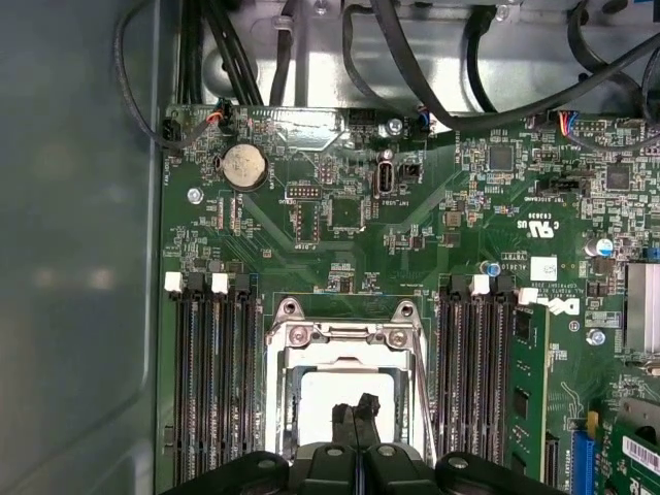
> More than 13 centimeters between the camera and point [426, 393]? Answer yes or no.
Yes
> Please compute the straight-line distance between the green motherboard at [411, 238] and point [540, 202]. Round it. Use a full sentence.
The direct distance between the green motherboard at [411, 238] and point [540, 202] works out to 7 centimeters.
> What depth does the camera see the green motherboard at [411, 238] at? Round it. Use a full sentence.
The green motherboard at [411, 238] sits 20 centimeters from the camera.
